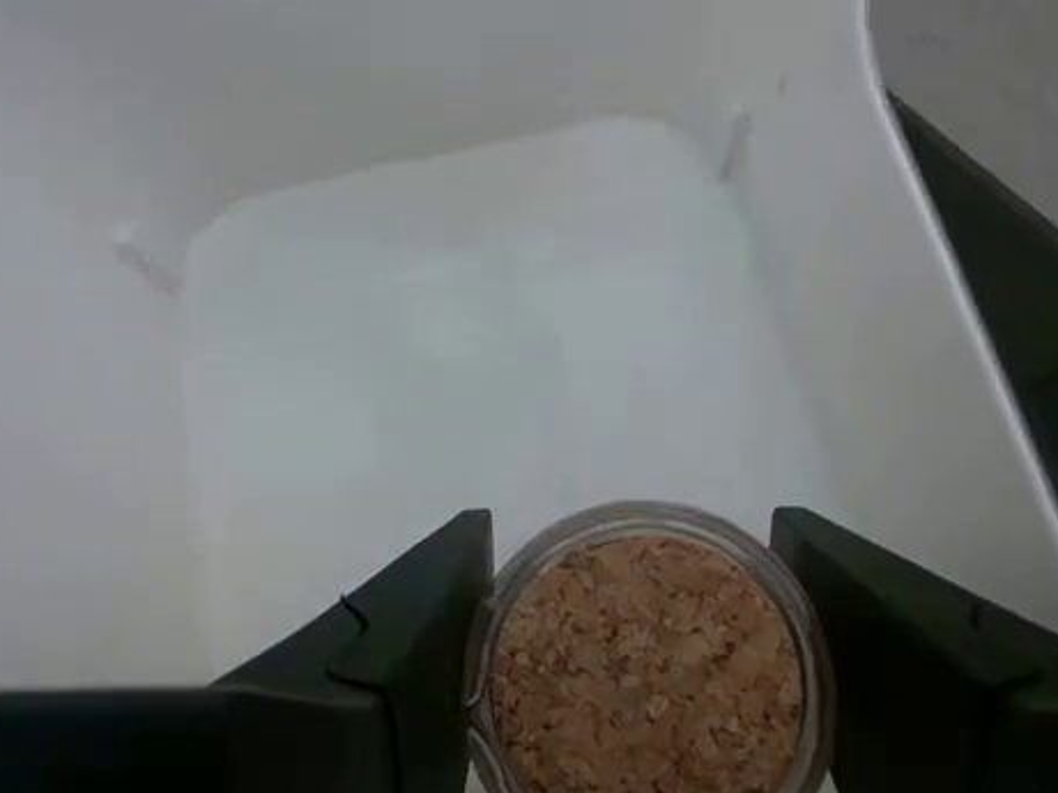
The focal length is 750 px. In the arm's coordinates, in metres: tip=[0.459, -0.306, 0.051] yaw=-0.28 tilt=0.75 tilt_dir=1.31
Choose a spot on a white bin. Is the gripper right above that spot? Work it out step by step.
White bin: pixel (311, 270)
Spot straight below the gripper: (629, 538)
Gap right in the picture ≈ -0.063 m
Gap up in the picture ≈ 0.064 m
Picture right, in the arm's axes = (cos(yaw), sin(yaw)) = (cos(-0.28), sin(-0.28)) = (0.961, -0.276)
Picture up, in the arm's axes = (-sin(yaw), cos(yaw)) = (0.276, 0.961)
Move = gap right * picture right + gap up * picture up = -0.063 * (0.961, -0.276) + 0.064 * (0.276, 0.961) = (-0.043, 0.079) m
Goal = tip + move = (0.459, -0.306) + (-0.043, 0.079) = (0.416, -0.227) m
Distance to move = sqrt((-0.043)^2 + 0.079^2) = 0.090 m
Lined up (within 0.02 m)? 0.090 >= 0.02, so no
